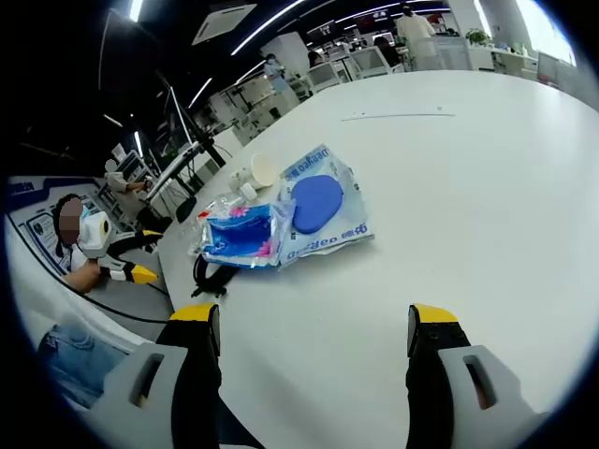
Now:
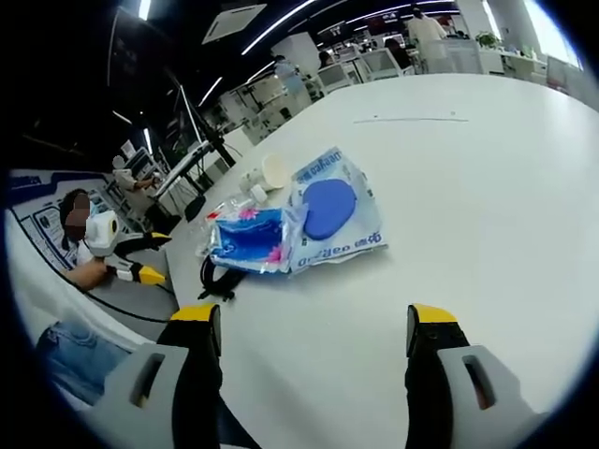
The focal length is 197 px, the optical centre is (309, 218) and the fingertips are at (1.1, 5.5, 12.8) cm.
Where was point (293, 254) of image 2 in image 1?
[282, 248]
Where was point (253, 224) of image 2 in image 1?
[242, 221]
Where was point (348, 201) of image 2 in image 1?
[335, 196]
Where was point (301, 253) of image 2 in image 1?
[290, 247]
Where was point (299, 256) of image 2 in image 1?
[287, 250]
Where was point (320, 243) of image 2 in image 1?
[308, 237]
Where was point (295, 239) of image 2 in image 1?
[284, 233]
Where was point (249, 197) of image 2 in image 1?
[239, 196]
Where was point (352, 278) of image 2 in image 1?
[340, 269]
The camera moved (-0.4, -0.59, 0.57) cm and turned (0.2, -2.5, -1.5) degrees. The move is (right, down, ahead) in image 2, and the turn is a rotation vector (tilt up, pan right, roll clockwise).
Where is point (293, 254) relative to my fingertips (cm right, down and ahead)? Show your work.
In image 1: (282, 248)
Lens distortion: small
Without the rotation = (282, 248) rotated by (-0.2, 2.5, 1.5) degrees = (290, 248)
Disparity in y = 248 - 254 = -6 px, too small to triangulate
Depth ≈ 21.7 cm
Right of the camera = (x - centre x) × depth / focal length = (293 - 309) × 21.7 / 197 = -1.8 cm
Down from the camera = (y - centre y) × depth / focal length = (254 - 218) × 21.7 / 197 = 4.0 cm
Offset = (right, down, depth) - fingertips = (-1.8, 4.0, 21.7) - (1.1, 5.5, 12.8) = (-2.9, -1.5, 8.9) cm
Would closing now pinch that exact spot? no
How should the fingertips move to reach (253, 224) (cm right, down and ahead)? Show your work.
In image 1: (242, 221)
Lens distortion: small
Without the rotation = (242, 221) rotated by (-0.2, 2.5, 1.5) degrees = (251, 220)
Disparity in y = 220 - 224 = -4 px, too small to triangulate
Depth ≈ 24.0 cm
Right of the camera ≈ -7.1 cm
Down from the camera ≈ 0.8 cm
Offset = (right, down, depth) - fingertips = (-7.1, 0.8, 24.0) - (1.1, 5.5, 12.8) = (-8.2, -4.7, 11.2) cm
Would closing now pinch that exact spot? no
